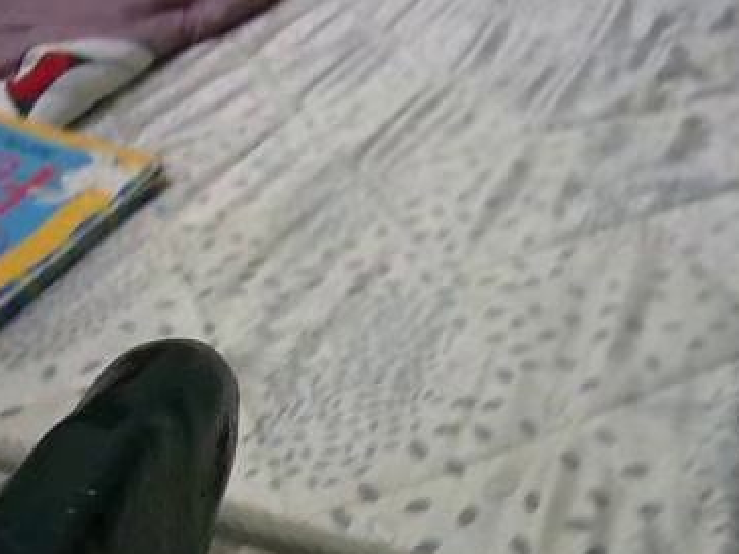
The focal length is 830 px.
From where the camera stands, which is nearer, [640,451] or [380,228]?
[640,451]

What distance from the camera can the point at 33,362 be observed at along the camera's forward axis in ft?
1.05

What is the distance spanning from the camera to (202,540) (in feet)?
0.30

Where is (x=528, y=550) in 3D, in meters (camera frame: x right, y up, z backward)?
(0.046, -0.079, -0.229)

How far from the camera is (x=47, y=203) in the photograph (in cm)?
39.5

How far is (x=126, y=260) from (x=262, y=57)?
227 millimetres

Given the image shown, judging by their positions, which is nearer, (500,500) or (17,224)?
(500,500)

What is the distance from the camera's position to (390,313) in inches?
12.74

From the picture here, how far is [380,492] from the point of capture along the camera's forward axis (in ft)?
0.83

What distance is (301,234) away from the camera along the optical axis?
1.237ft

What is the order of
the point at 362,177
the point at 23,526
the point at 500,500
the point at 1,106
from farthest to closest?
the point at 1,106
the point at 362,177
the point at 500,500
the point at 23,526

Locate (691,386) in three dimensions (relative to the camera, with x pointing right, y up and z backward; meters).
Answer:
(0.111, -0.038, -0.274)

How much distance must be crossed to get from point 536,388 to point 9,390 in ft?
0.63

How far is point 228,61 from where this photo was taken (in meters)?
0.55

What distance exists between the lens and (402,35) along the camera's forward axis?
56.5 centimetres

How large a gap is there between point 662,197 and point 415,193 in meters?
0.12

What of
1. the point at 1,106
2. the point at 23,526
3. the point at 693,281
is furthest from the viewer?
the point at 1,106

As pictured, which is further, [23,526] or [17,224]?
[17,224]

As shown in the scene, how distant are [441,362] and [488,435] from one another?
4.0cm

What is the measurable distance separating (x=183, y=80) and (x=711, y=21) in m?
0.35

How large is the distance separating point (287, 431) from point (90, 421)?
7.95 inches

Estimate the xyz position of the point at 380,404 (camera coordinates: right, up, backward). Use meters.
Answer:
(0.004, -0.044, -0.283)

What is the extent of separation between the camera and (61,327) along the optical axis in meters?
0.34
